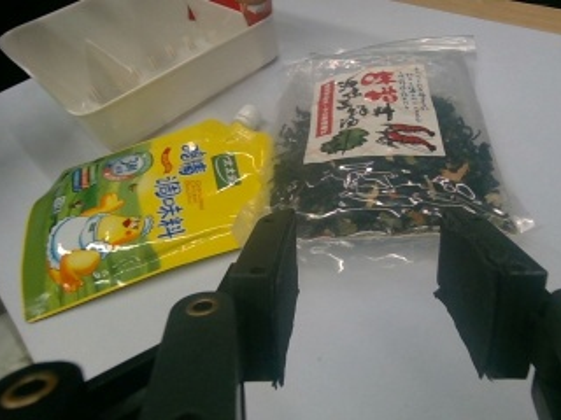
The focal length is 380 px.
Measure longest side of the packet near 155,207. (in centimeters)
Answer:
19.2
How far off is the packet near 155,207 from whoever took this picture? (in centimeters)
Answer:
28.6
